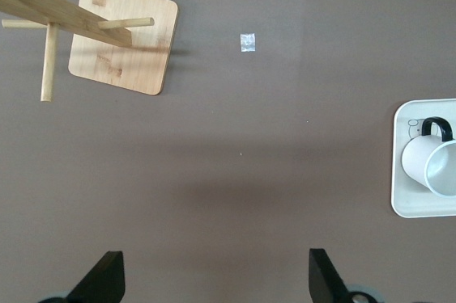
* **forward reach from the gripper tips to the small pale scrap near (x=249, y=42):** 39.0 centimeters
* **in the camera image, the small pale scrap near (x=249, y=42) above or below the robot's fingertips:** Above
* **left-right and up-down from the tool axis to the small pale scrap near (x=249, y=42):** Right 2.8 centimeters, up 19.3 centimeters
